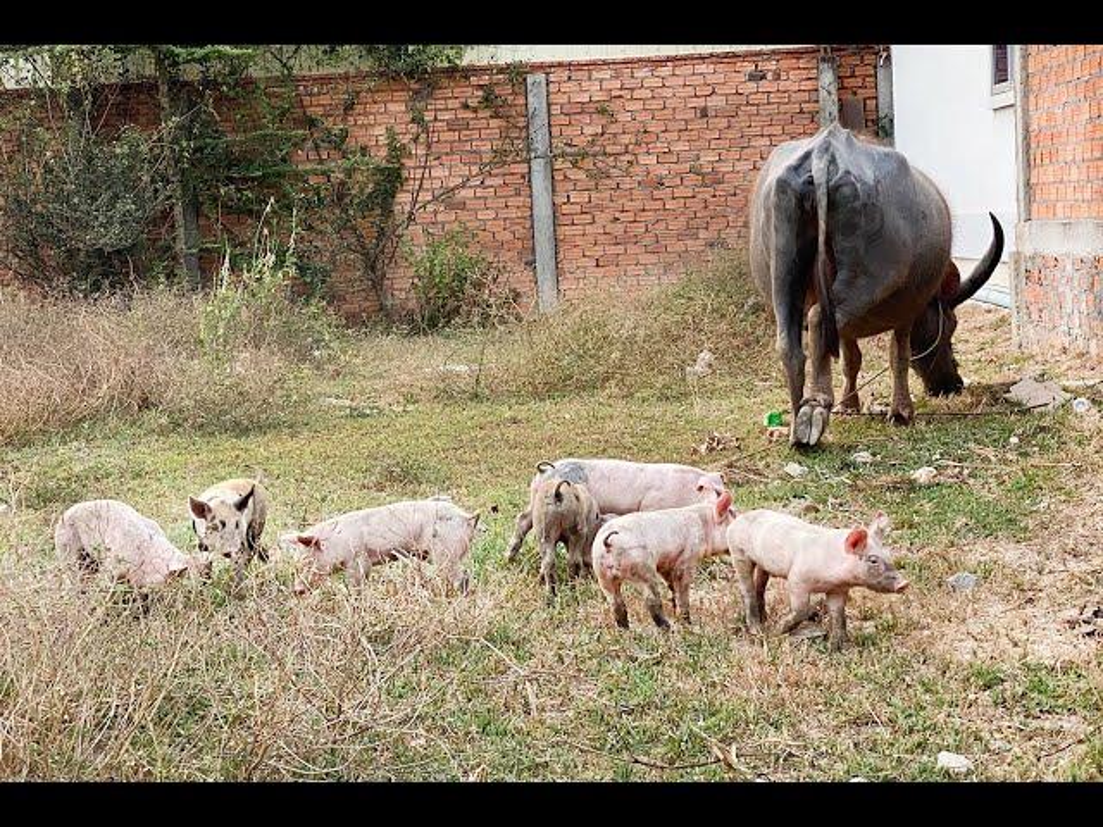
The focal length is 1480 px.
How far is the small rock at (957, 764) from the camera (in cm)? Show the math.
Opposite edges: (935, 758), (973, 767)
True size ≈ 9.2 cm
Apparent size = √((973 - 935)² + (767 - 758)²) = 39 px
Depth = focal length × true size / apparent size = 1480 × 9.2 / 39 = 349.1 cm
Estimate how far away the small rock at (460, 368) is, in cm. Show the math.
Opposite edges: (438, 368), (478, 370)
True size ≈ 29.7 cm
Apparent size = √((478 - 438)² + (370 - 368)²) = 40 px
Depth = focal length × true size / apparent size = 1480 × 29.7 / 40 = 1098.9 cm
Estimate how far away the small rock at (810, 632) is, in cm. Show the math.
Opposite edges: (790, 634), (826, 631)
True size ≈ 10.9 cm
Apparent size = √((826 - 790)² + (634 - 631)²) = 36 px
Depth = focal length × true size / apparent size = 1480 × 10.9 / 36 = 448.1 cm
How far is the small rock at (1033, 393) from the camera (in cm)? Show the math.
Opposite edges: (1008, 389), (1068, 399)
True size ≈ 32.8 cm
Apparent size = √((1068 - 1008)² + (399 - 389)²) = 61 px
Depth = focal length × true size / apparent size = 1480 × 32.8 / 61 = 795.8 cm
